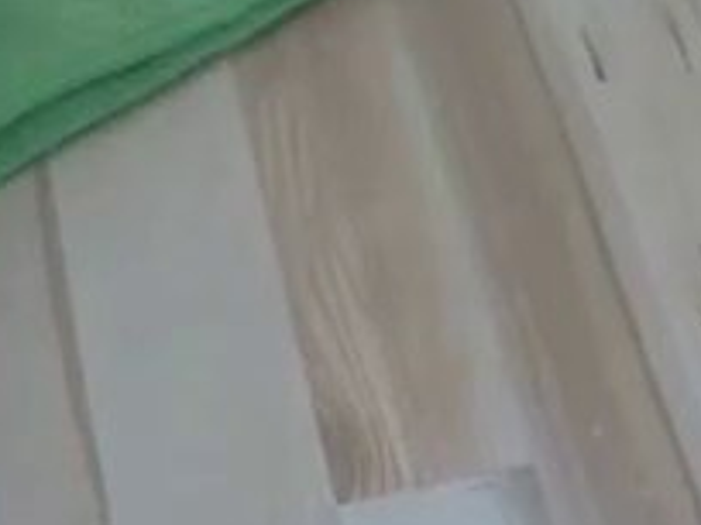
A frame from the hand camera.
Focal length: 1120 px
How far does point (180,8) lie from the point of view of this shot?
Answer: 286mm
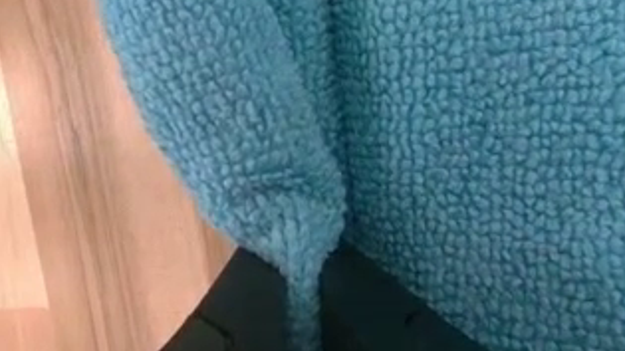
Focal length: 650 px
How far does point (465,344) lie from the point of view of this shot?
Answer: 71mm
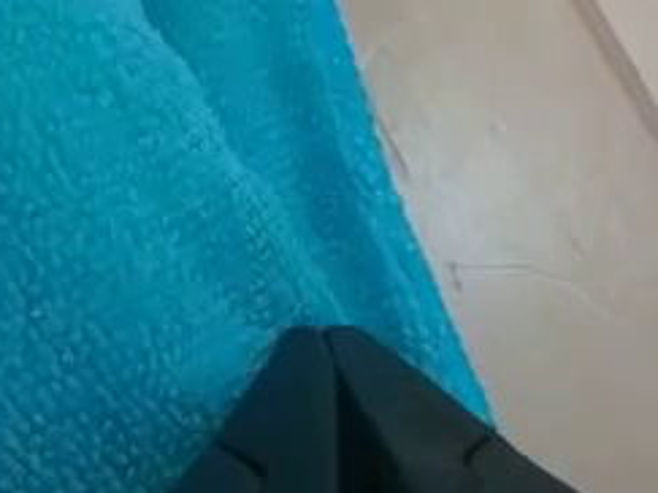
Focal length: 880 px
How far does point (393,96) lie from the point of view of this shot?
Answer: 126mm
